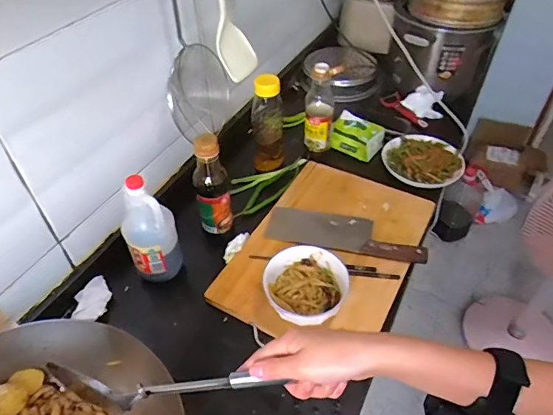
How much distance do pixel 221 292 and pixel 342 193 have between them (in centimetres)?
35.0

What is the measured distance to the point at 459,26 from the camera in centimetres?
92.7

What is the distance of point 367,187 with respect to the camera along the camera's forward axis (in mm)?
919

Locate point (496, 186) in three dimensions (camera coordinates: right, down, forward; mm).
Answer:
(881, -84, 1732)

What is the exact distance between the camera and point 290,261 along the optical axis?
2.466ft

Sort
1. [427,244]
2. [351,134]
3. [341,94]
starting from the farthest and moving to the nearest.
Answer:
[427,244], [341,94], [351,134]

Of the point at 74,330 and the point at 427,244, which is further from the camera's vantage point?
the point at 427,244

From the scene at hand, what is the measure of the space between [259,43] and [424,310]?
1.078 meters

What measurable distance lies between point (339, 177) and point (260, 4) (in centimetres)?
57.0

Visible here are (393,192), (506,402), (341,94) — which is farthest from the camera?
(341,94)

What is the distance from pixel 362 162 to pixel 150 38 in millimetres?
518

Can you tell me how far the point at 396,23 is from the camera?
1.077 m

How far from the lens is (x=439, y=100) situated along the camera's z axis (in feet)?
3.444

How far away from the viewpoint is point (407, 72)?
1079mm

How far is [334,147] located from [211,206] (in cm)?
41.0

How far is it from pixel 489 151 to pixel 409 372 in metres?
1.643

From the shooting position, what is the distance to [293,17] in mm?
1186

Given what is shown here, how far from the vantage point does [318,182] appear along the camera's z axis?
3.145 ft

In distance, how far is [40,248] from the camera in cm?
67.5

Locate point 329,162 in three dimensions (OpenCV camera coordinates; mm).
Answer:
(123, -105, 1002)

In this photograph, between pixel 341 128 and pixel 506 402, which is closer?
pixel 506 402

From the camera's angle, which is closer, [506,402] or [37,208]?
[506,402]

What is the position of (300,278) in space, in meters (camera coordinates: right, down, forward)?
(0.039, 0.118, 0.723)
